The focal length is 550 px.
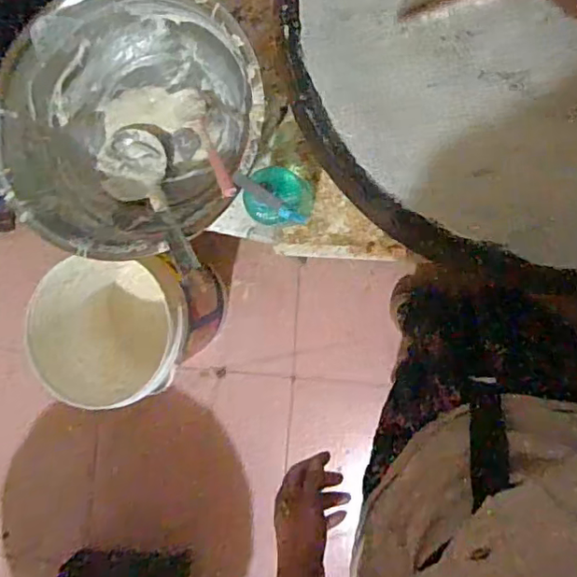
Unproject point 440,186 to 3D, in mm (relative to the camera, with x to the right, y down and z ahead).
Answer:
(145, -98, 497)

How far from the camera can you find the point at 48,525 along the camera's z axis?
5.290ft

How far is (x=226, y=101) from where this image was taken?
0.85 metres

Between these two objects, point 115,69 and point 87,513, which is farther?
point 87,513

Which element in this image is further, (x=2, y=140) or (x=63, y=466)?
(x=63, y=466)

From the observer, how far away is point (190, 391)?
5.033 feet

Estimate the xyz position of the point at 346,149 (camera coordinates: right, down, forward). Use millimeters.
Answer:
(58, -136, 509)

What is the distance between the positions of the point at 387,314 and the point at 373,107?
38.25 inches

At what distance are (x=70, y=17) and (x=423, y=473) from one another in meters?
0.77

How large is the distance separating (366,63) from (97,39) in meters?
0.54

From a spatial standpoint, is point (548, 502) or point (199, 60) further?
point (199, 60)

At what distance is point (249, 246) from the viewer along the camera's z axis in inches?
58.01

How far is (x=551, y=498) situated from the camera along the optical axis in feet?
1.51

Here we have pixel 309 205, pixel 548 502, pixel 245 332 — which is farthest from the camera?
pixel 245 332

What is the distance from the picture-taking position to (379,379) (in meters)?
1.43

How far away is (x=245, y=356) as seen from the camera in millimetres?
1505

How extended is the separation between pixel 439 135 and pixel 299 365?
41.14 inches

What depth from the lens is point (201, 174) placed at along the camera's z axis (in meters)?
0.87

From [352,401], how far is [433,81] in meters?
1.07

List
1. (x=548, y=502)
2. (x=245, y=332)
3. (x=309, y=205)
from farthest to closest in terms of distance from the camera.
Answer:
(x=245, y=332), (x=309, y=205), (x=548, y=502)

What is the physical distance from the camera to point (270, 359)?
1499 millimetres

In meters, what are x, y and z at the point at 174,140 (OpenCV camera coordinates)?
(-0.176, -0.241, 0.865)

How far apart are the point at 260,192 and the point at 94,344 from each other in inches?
33.69
